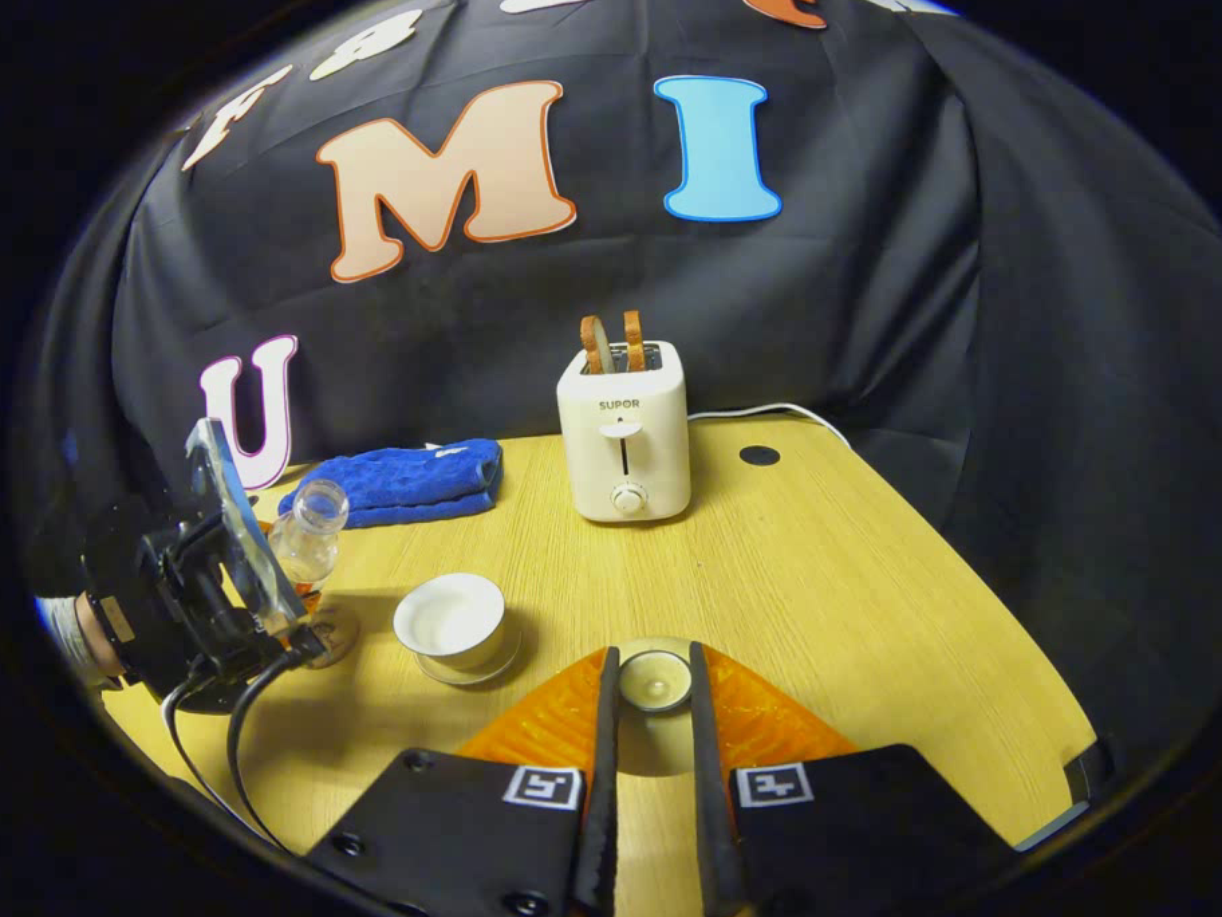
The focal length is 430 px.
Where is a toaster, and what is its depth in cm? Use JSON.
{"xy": [622, 408], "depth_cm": 38.1}
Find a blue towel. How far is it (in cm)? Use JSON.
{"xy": [408, 484], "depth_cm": 49.9}
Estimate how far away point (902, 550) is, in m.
0.37
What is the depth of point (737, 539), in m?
0.41
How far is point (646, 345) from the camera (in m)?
0.55
